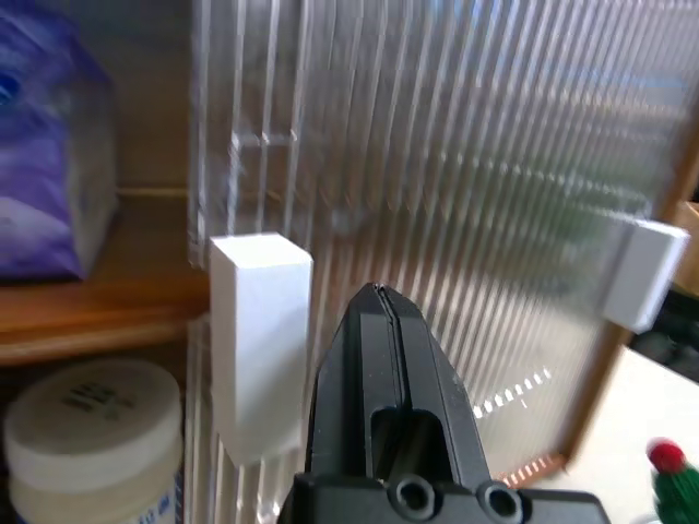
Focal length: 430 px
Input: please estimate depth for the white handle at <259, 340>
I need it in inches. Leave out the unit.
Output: 3.4
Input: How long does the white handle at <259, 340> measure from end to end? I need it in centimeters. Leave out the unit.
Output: 5.0
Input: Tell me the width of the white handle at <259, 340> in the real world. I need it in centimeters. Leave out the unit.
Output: 2.1
